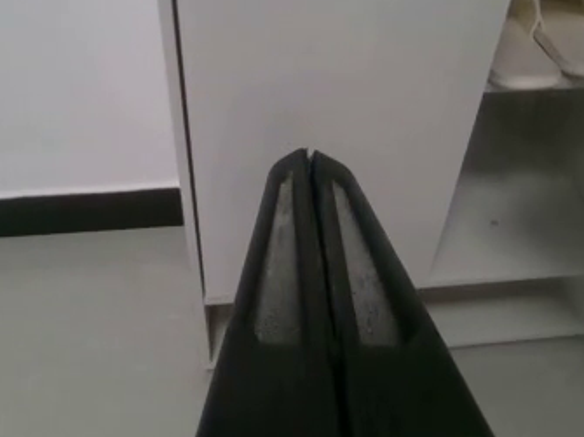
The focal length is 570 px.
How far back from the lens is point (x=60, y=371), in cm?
71.1
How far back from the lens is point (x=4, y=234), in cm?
83.8
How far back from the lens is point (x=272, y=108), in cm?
45.1
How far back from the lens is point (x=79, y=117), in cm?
74.5
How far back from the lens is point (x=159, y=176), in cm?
83.0
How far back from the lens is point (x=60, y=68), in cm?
69.5
